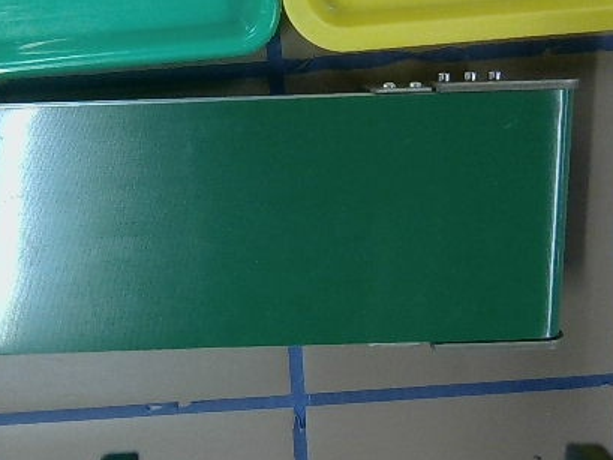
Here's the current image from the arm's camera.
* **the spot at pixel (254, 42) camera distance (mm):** 420
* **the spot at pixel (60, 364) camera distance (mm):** 502
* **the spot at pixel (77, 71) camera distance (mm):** 424
